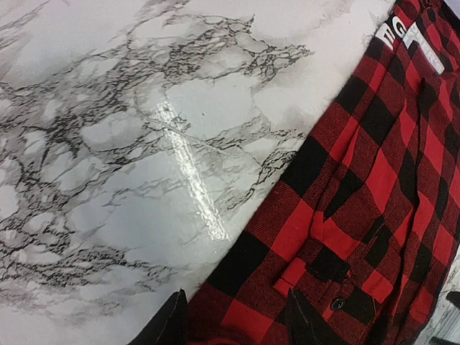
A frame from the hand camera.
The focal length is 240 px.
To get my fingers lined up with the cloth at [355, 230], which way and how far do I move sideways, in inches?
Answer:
For the cloth at [355, 230]: 3.4 in to the right.
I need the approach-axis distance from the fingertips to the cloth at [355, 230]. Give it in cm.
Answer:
Around 6.6 cm forward.
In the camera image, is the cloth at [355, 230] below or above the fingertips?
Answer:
The cloth at [355, 230] appears above the fingertips in the camera image.
